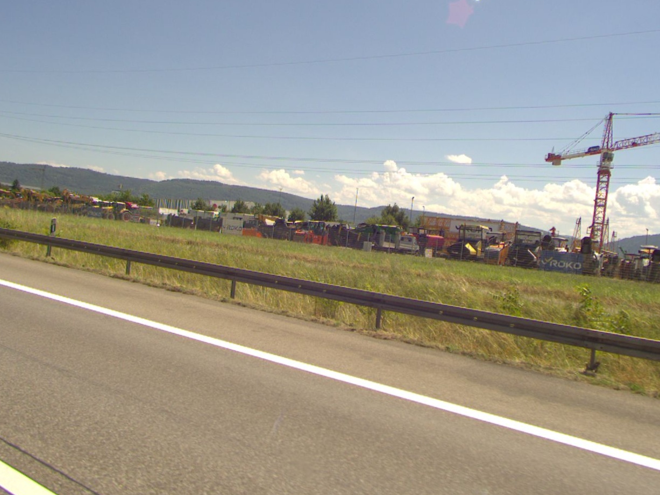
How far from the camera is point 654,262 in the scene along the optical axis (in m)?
43.3

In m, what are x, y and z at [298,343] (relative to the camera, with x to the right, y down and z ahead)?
(-0.48, 1.44, 8.28)

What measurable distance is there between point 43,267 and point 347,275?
27.8ft

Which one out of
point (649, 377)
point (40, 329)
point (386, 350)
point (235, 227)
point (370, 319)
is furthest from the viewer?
point (235, 227)

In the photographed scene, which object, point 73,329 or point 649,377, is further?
point 649,377

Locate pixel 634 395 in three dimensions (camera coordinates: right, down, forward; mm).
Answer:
(4347, 2029, 7406)

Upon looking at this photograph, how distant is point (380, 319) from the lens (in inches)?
516

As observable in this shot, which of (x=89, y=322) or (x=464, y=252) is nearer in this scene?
(x=89, y=322)

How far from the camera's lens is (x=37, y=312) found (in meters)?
8.17

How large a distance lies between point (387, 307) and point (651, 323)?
20.0 feet

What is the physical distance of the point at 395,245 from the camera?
57.1m

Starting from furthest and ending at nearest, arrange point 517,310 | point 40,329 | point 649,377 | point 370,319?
point 370,319 > point 517,310 > point 649,377 > point 40,329

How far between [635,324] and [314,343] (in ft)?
25.1

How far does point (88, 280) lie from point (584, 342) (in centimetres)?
1110

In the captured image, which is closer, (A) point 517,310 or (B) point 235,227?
(A) point 517,310

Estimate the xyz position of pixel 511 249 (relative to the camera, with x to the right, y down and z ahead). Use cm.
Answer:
(1615, 13, 4666)

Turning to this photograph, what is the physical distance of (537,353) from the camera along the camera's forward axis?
35.9ft

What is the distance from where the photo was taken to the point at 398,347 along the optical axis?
8982mm

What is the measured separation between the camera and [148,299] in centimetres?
1111

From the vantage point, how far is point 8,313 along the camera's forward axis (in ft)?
25.6

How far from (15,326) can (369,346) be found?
5070mm

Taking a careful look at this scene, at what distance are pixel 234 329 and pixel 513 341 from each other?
19.0 ft

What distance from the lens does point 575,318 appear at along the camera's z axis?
12.2 m
